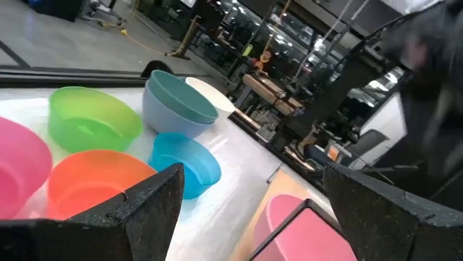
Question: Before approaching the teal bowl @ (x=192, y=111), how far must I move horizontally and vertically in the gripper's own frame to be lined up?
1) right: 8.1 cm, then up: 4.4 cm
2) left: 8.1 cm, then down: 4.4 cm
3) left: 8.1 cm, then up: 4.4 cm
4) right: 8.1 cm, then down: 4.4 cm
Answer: 2

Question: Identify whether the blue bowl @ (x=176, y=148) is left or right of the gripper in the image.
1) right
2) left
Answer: 2

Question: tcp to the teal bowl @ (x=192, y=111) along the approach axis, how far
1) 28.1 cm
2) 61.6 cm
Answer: 1

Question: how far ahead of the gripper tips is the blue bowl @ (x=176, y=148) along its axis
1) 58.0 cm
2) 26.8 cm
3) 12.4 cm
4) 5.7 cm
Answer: 2

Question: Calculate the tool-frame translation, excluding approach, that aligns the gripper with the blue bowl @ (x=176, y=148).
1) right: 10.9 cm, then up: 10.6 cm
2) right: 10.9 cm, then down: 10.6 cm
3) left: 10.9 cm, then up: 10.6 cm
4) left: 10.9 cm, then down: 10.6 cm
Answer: 4

